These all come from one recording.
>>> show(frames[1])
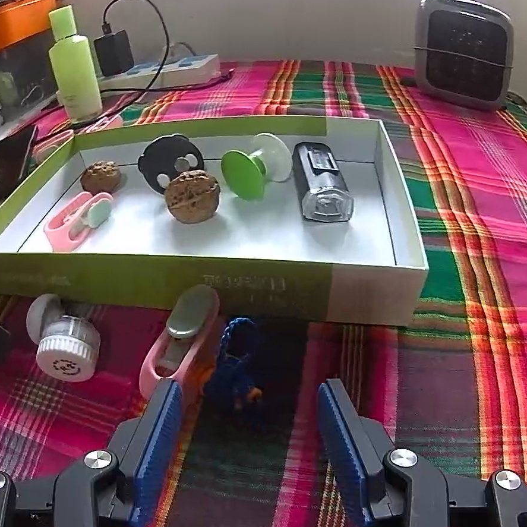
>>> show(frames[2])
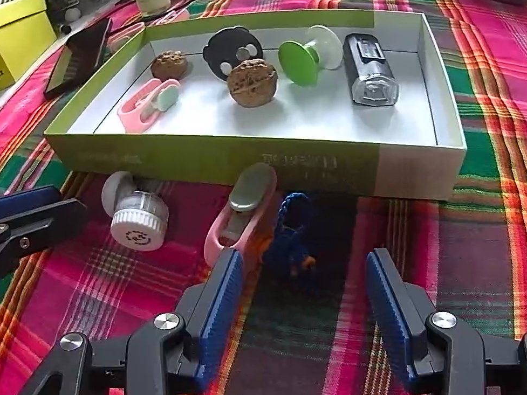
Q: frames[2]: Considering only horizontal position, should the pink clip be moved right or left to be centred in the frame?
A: right
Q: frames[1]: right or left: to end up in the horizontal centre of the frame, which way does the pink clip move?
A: right
